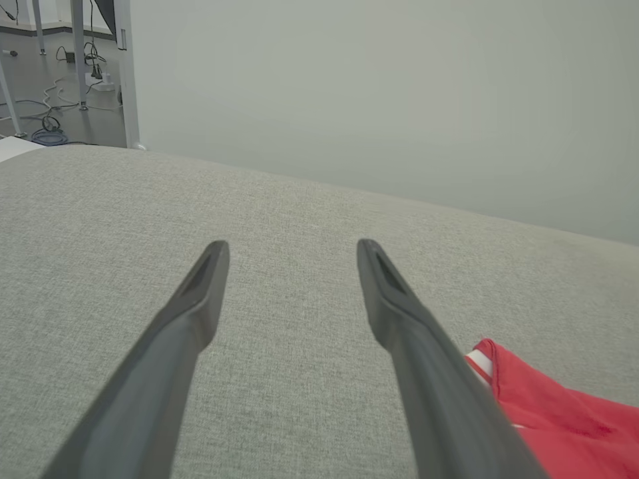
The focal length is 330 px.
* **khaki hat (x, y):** Not in frame
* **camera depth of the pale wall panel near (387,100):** 591 mm
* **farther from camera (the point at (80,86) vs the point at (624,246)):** The point at (80,86)
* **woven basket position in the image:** No woven basket visible
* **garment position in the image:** (572,425)
